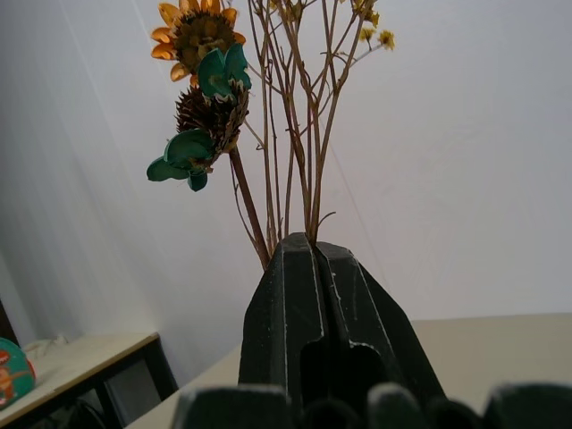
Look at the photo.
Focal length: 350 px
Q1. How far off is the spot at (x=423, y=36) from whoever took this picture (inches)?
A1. 20.0 inches

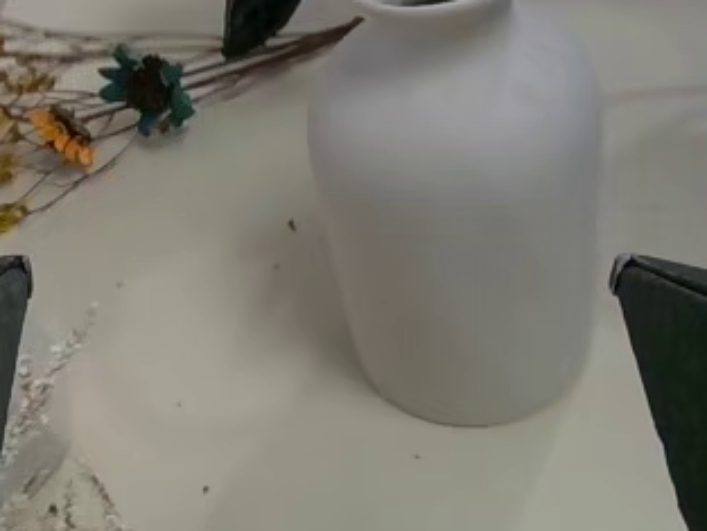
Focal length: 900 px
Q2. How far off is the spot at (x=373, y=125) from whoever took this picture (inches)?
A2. 8.5 inches

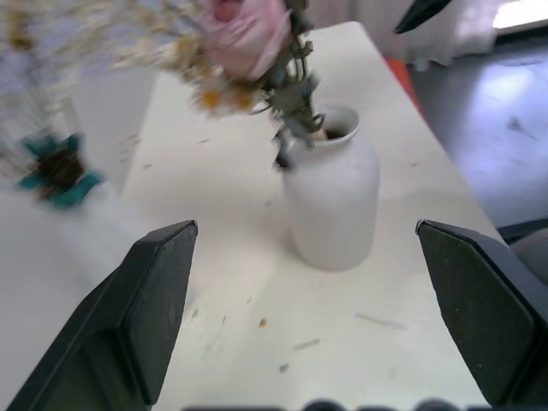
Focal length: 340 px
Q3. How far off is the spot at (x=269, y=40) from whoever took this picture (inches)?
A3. 5.7 inches

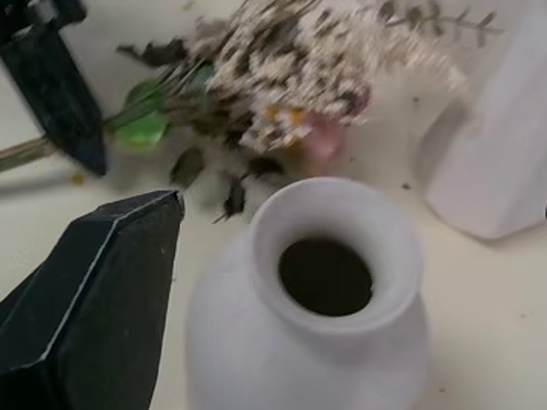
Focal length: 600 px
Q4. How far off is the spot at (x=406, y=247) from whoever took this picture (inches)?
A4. 6.9 inches

